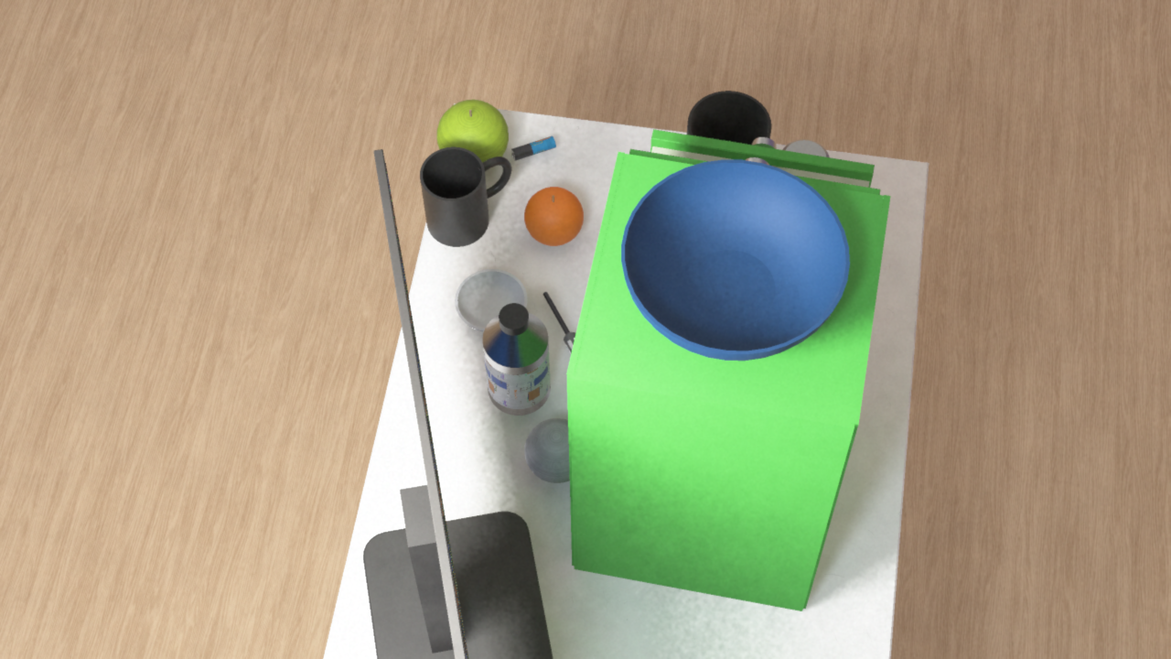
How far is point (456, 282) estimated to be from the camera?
2.009 m

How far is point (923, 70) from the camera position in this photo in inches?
117.33

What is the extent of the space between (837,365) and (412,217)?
145.2cm

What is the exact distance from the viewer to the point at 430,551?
157.2 cm

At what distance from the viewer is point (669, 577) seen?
1.812 m

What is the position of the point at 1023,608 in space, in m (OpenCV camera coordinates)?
(0.606, 0.385, 2.528)

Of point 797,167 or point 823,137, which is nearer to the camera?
point 797,167

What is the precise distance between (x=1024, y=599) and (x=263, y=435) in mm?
1107

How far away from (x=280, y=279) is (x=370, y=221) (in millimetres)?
168

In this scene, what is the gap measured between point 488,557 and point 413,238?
3.501 feet

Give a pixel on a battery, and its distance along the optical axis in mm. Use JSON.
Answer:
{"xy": [533, 148], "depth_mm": 2080}

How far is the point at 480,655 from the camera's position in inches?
70.44

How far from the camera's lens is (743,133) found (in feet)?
6.717

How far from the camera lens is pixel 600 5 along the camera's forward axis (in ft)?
10.005

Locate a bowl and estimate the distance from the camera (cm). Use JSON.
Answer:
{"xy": [488, 296], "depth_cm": 199.6}

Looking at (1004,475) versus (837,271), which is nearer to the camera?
(837,271)

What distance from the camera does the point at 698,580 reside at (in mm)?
1805

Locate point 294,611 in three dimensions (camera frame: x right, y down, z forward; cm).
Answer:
(-40.3, 39.1, 252.9)

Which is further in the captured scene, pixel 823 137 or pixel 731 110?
pixel 823 137
